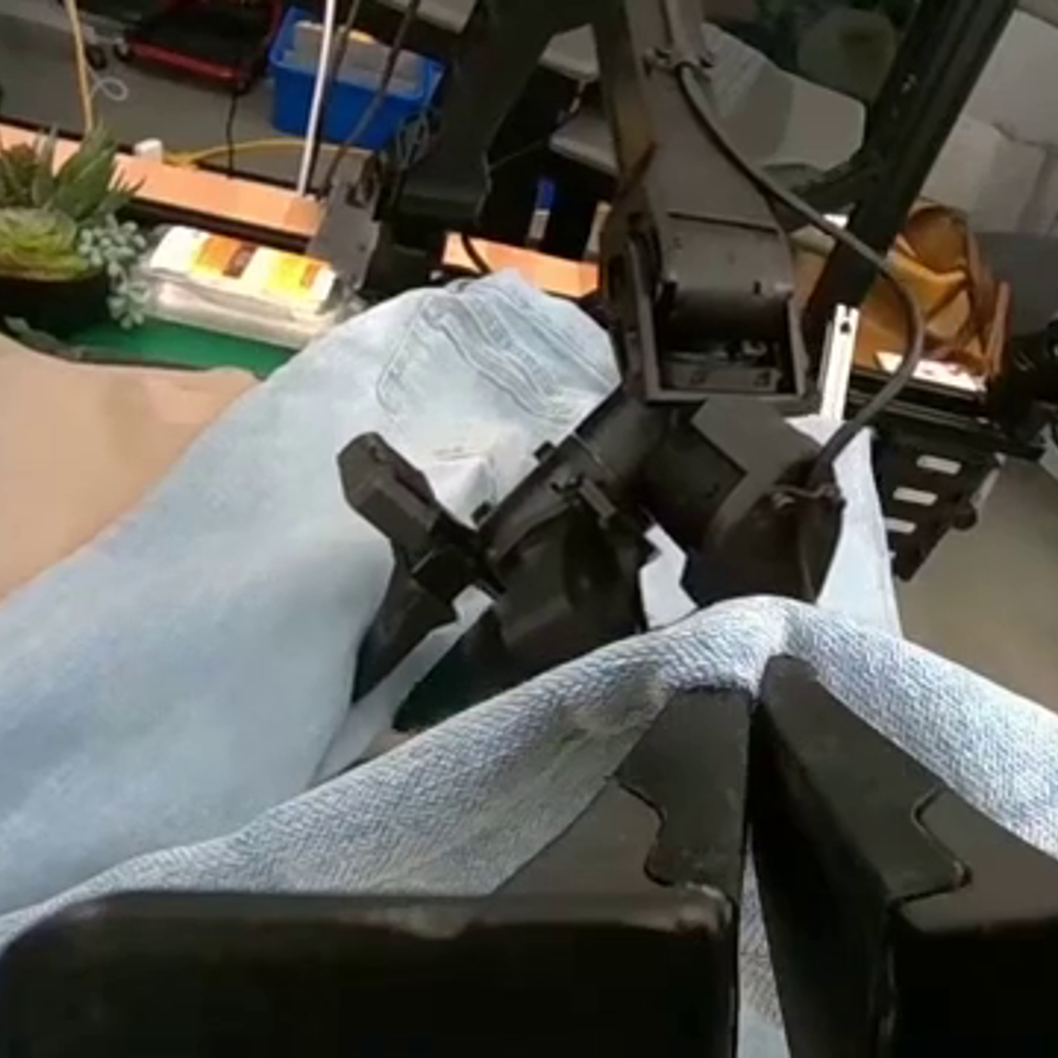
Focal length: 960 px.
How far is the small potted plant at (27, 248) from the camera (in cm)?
62.8
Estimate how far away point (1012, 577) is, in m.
2.34
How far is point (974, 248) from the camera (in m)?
1.52
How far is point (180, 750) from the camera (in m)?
0.35
